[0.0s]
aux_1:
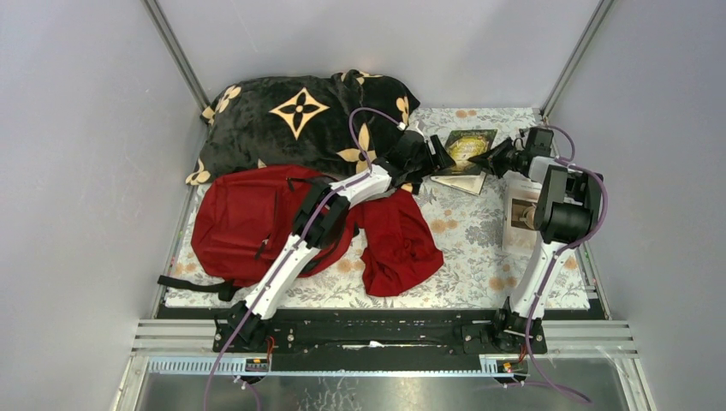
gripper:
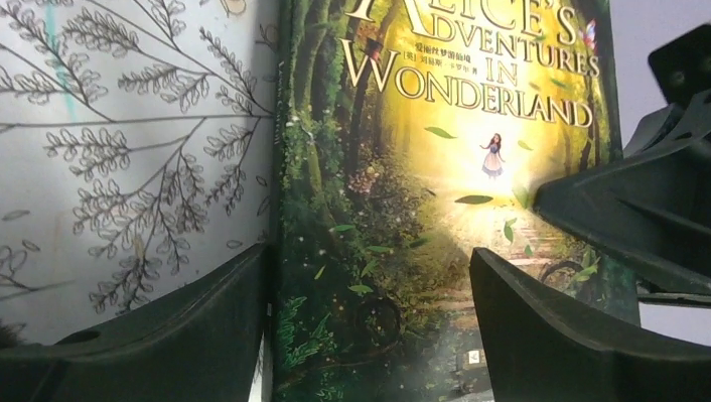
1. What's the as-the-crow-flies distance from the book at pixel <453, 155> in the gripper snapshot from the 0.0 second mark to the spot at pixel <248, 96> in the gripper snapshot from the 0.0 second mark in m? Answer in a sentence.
Between the book at pixel <453, 155> in the gripper snapshot from the 0.0 second mark and the spot at pixel <248, 96> in the gripper snapshot from the 0.0 second mark, the distance is 0.08 m.
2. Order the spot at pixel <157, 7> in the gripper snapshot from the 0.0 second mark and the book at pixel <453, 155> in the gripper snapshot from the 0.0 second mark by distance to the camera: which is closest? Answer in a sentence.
The spot at pixel <157, 7> in the gripper snapshot from the 0.0 second mark and the book at pixel <453, 155> in the gripper snapshot from the 0.0 second mark differ in depth, and the closer of them is the spot at pixel <157, 7> in the gripper snapshot from the 0.0 second mark.
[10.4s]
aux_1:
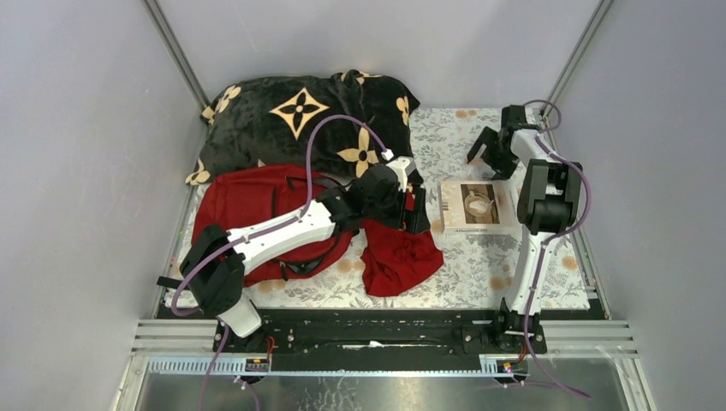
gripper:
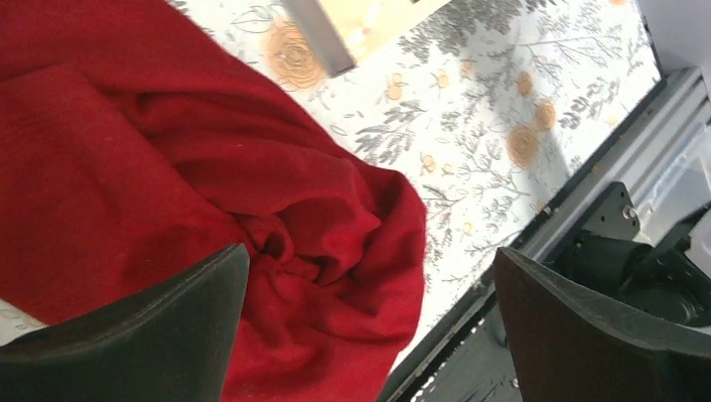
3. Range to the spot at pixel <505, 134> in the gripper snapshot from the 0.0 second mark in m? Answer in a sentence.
From the lens, the spot at pixel <505, 134> in the gripper snapshot from the 0.0 second mark is about 0.17 m away.
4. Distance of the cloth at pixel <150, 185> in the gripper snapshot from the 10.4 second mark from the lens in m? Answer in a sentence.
The cloth at pixel <150, 185> in the gripper snapshot from the 10.4 second mark has a depth from the camera of 0.22 m.
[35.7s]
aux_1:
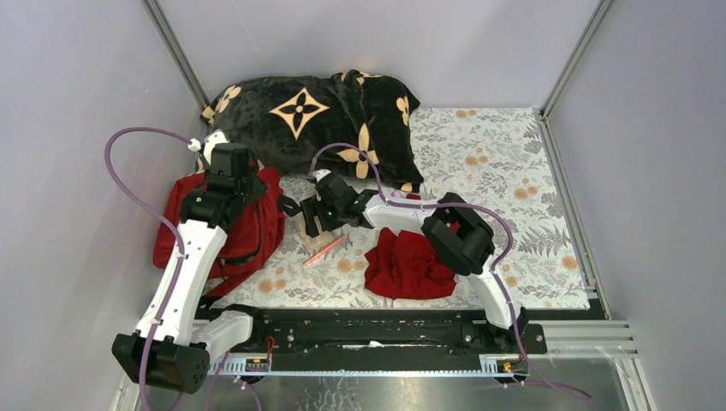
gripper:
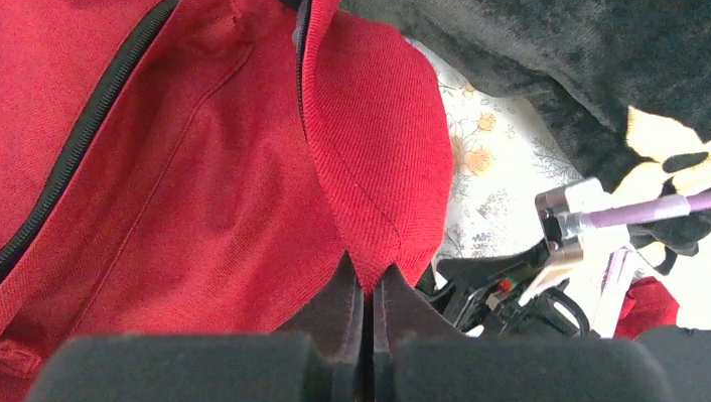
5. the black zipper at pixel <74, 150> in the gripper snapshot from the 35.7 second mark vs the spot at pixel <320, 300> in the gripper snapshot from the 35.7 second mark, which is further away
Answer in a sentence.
Of the pair the black zipper at pixel <74, 150> in the gripper snapshot from the 35.7 second mark and the spot at pixel <320, 300> in the gripper snapshot from the 35.7 second mark, the one farther out is the black zipper at pixel <74, 150> in the gripper snapshot from the 35.7 second mark.
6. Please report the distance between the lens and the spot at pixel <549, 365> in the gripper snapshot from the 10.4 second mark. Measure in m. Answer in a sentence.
The photo places the spot at pixel <549, 365> in the gripper snapshot from the 10.4 second mark at a depth of 0.10 m.
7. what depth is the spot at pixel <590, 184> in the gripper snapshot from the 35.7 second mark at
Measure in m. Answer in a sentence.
The camera is separated from the spot at pixel <590, 184> in the gripper snapshot from the 35.7 second mark by 0.23 m.
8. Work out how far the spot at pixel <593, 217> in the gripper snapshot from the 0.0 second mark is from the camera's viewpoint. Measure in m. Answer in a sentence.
Along the camera's viewing axis, the spot at pixel <593, 217> in the gripper snapshot from the 0.0 second mark is 0.17 m out.
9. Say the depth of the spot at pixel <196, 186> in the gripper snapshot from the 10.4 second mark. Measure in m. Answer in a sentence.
The spot at pixel <196, 186> in the gripper snapshot from the 10.4 second mark lies at roughly 0.23 m from the camera.
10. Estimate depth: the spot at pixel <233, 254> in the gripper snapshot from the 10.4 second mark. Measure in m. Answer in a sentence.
Seen from the camera, the spot at pixel <233, 254> in the gripper snapshot from the 10.4 second mark lies at a depth of 0.14 m.
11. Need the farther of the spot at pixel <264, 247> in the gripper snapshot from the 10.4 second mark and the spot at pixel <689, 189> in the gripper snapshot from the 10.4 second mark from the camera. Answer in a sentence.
As for the spot at pixel <264, 247> in the gripper snapshot from the 10.4 second mark and the spot at pixel <689, 189> in the gripper snapshot from the 10.4 second mark, the farther away is the spot at pixel <689, 189> in the gripper snapshot from the 10.4 second mark.
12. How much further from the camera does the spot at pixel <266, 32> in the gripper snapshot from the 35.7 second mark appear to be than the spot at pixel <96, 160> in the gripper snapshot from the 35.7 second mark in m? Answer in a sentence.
Along the optical axis, the spot at pixel <266, 32> in the gripper snapshot from the 35.7 second mark is offset behind the spot at pixel <96, 160> in the gripper snapshot from the 35.7 second mark by 0.04 m.
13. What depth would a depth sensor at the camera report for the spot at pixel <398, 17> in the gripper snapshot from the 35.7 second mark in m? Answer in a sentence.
Seen from the camera, the spot at pixel <398, 17> in the gripper snapshot from the 35.7 second mark lies at a depth of 0.32 m.
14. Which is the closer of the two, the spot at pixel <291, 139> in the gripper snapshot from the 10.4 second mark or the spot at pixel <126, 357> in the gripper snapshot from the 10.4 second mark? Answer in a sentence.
Of the spot at pixel <291, 139> in the gripper snapshot from the 10.4 second mark and the spot at pixel <126, 357> in the gripper snapshot from the 10.4 second mark, the one in front from the camera's view is the spot at pixel <126, 357> in the gripper snapshot from the 10.4 second mark.
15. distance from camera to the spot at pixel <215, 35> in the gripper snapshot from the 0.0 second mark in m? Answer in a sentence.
The spot at pixel <215, 35> in the gripper snapshot from the 0.0 second mark has a depth from the camera of 0.14 m.
